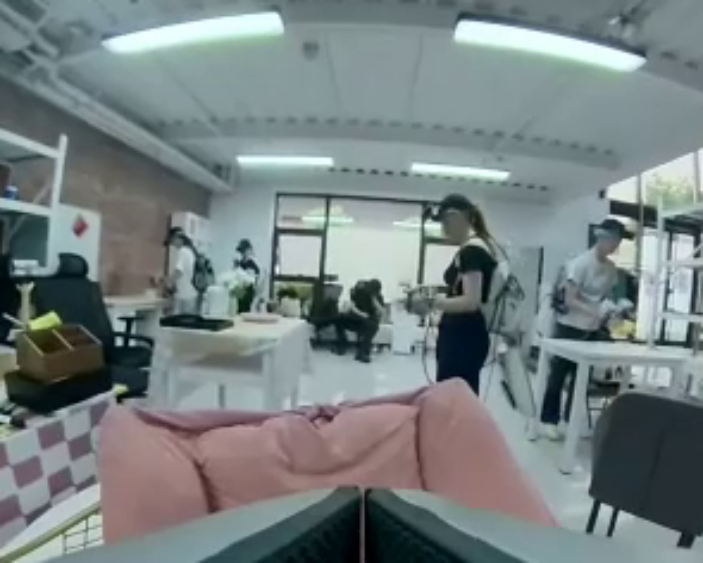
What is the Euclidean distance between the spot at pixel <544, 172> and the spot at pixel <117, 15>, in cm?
484.1 cm.
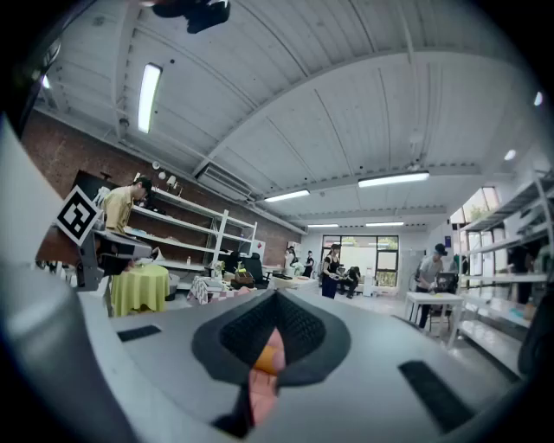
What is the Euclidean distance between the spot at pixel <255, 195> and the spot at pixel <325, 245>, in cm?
376.1 cm.
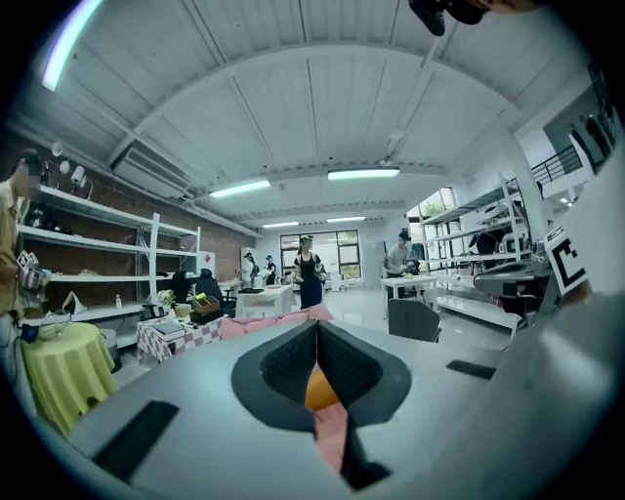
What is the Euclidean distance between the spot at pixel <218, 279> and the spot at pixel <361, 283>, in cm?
456.6 cm.
